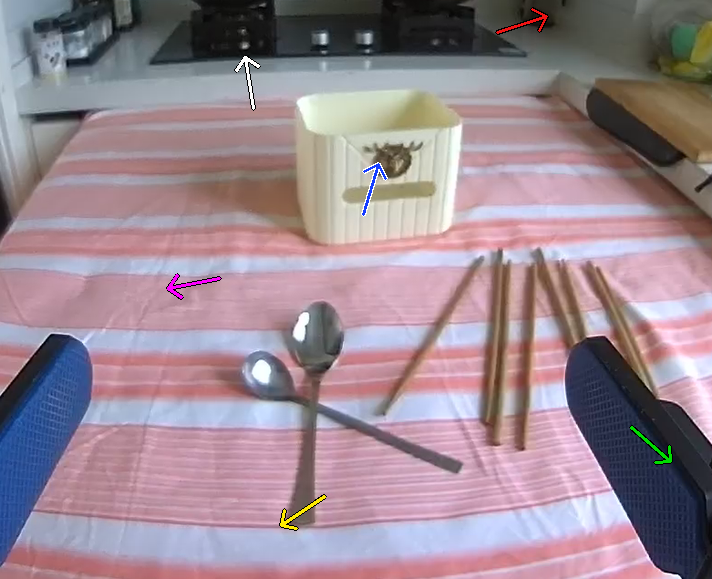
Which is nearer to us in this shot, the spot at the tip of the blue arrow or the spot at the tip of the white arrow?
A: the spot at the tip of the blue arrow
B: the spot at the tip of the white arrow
A
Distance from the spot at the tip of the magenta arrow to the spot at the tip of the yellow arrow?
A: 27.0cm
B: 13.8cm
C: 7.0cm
A
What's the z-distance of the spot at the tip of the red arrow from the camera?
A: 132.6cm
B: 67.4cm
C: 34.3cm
A
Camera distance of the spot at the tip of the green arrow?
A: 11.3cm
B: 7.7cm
B
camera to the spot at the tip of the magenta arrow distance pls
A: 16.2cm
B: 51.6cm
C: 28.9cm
B
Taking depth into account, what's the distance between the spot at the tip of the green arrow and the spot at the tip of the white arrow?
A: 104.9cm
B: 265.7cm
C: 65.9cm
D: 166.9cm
A
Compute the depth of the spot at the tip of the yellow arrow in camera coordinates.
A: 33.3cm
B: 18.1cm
A
